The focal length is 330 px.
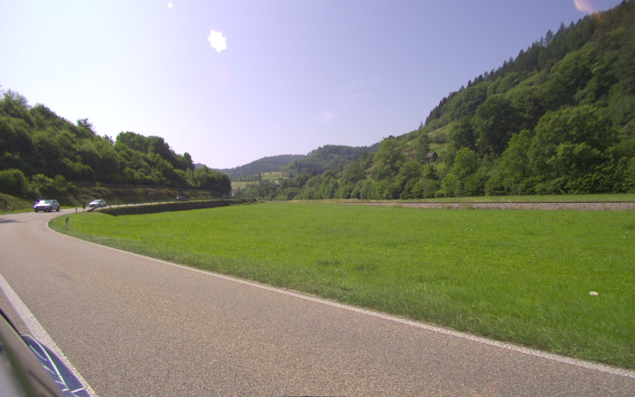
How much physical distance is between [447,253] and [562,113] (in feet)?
229

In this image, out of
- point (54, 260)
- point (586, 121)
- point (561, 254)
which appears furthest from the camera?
point (586, 121)

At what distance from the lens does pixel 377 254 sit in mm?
12826

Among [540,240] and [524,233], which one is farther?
[524,233]

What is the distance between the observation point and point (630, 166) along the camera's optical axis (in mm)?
57502

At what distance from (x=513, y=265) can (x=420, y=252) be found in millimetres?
3197

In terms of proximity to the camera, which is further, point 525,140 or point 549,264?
point 525,140

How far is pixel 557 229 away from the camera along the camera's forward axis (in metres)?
18.2

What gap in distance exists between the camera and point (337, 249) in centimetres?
1425

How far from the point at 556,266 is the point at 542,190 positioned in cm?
7254

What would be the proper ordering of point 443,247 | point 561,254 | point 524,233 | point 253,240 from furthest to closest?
point 253,240, point 524,233, point 443,247, point 561,254

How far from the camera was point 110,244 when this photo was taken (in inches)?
473

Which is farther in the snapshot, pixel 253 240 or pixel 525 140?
pixel 525 140

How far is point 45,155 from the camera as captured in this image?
74.2 m

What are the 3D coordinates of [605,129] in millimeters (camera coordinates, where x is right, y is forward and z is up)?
(56509, 63764, 12800)

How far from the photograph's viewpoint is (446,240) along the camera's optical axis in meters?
15.4

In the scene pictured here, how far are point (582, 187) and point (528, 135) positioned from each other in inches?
796

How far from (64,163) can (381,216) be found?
3018 inches

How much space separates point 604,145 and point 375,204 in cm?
4257

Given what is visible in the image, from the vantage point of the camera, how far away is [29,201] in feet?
177

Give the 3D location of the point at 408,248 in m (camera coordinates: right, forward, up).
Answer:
(3.95, 13.55, -2.05)

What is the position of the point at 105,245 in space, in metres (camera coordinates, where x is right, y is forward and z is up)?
(-7.51, 11.93, -1.71)

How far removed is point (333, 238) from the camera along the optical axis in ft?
59.0
